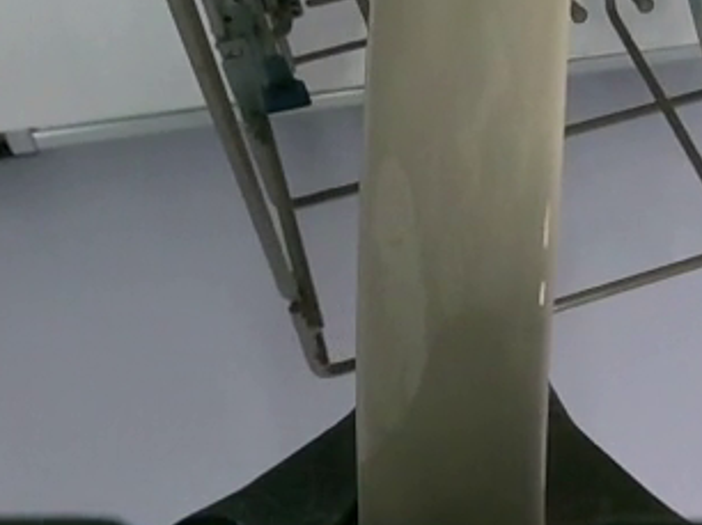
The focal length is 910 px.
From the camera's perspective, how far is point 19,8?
34.9cm

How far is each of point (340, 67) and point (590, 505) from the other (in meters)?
0.311

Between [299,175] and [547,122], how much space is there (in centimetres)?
38.9

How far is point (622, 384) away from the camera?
15.66 inches

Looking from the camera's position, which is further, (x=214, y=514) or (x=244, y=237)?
(x=244, y=237)

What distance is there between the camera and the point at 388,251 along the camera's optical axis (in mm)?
66

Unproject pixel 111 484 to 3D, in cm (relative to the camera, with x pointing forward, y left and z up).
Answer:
(37.5, 9.2, -8.7)

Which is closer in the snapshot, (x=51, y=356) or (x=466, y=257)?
(x=466, y=257)

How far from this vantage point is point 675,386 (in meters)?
0.397

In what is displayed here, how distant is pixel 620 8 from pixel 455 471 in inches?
13.89

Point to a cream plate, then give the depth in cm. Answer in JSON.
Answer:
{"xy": [450, 152], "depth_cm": 6.4}

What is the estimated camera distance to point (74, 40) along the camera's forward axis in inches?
14.43

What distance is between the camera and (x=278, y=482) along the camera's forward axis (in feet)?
0.287

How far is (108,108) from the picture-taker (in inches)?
15.84

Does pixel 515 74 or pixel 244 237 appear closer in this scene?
pixel 515 74

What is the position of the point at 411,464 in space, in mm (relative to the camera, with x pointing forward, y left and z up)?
(67, -5, -15)

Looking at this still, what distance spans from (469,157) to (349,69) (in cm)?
31.8

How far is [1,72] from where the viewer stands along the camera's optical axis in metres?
0.373
